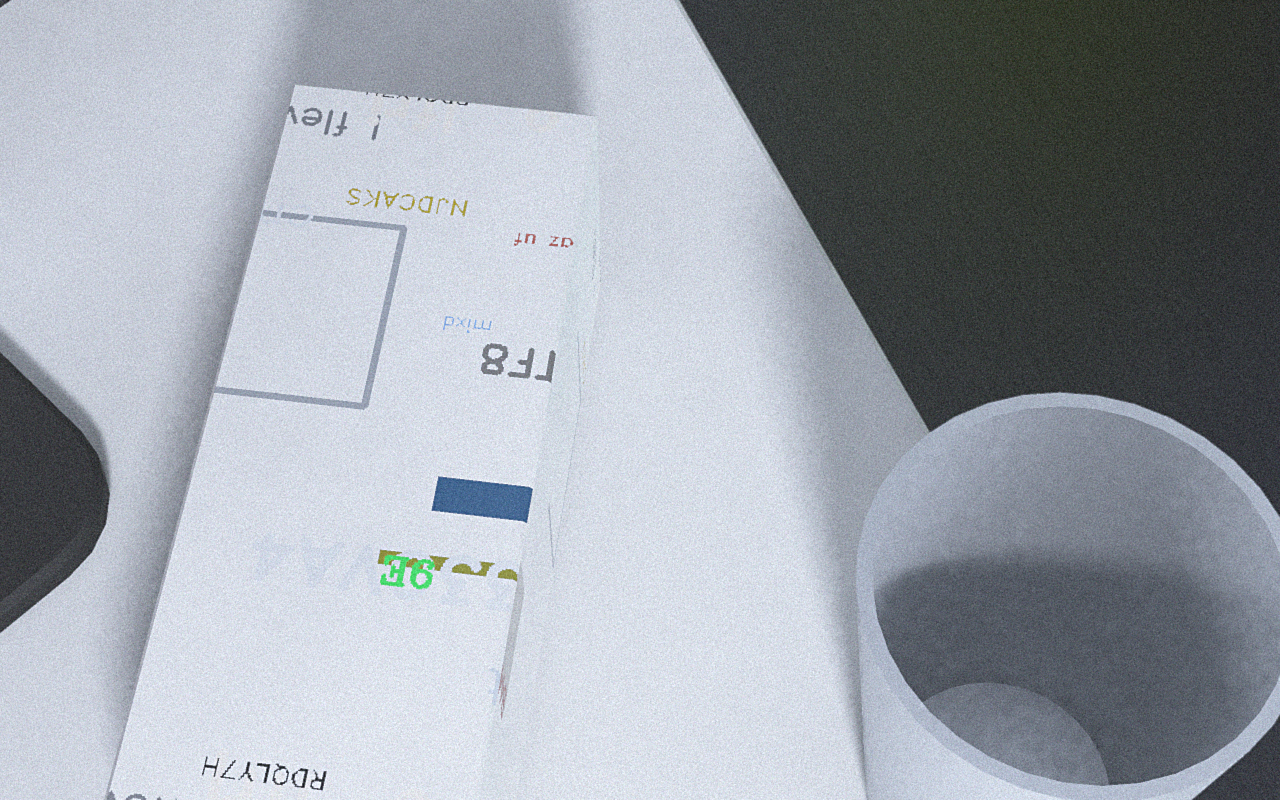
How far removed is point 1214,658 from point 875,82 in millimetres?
999

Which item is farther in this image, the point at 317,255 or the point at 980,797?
the point at 317,255

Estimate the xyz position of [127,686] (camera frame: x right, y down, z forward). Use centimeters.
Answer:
(-11.8, 6.6, 49.8)

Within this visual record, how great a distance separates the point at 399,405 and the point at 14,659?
12.1cm

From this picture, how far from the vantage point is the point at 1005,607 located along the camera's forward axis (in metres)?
0.47

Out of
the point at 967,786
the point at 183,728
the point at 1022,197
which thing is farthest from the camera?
the point at 1022,197

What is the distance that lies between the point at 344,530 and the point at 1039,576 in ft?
0.48

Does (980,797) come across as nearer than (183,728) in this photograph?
Yes

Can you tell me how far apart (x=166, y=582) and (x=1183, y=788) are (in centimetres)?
20.1

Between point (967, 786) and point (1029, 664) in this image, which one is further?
point (1029, 664)

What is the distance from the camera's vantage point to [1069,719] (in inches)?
19.30

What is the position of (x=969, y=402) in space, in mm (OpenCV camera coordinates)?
(194, 1, 1270)

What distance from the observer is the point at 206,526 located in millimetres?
440

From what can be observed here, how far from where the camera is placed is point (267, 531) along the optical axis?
440mm

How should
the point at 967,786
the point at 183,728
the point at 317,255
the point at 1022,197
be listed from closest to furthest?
the point at 967,786
the point at 183,728
the point at 317,255
the point at 1022,197

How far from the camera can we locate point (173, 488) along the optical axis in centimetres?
52.4

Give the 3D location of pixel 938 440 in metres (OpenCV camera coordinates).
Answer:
(0.056, 0.008, 0.406)

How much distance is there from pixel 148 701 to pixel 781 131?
99.3 centimetres

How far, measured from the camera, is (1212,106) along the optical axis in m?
1.38

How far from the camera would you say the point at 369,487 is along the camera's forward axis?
17.51 inches

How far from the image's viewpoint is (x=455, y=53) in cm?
59.2

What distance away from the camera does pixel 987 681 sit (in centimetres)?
49.4

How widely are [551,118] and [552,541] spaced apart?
0.320ft
